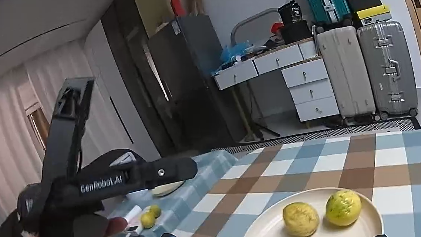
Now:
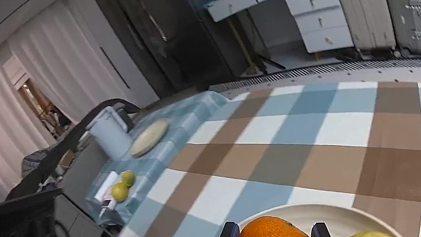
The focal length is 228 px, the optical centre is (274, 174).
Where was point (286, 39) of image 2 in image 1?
[281, 109]
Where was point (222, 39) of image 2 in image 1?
[225, 106]
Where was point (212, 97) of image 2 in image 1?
[224, 155]
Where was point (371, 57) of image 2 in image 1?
[355, 123]
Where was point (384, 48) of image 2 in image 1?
[366, 114]
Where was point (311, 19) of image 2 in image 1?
[303, 91]
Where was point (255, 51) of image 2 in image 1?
[252, 120]
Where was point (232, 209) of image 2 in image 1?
[266, 206]
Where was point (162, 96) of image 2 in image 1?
[164, 155]
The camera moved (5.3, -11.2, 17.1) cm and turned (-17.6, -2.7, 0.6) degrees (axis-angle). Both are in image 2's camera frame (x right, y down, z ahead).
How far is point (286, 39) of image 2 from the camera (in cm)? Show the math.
In image 1: (281, 109)
Lens distortion: too large to triangulate
Estimated depth ≈ 186.2 cm
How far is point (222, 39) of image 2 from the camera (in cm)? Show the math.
In image 1: (225, 106)
Lens distortion: too large to triangulate
Estimated depth ≈ 166.8 cm
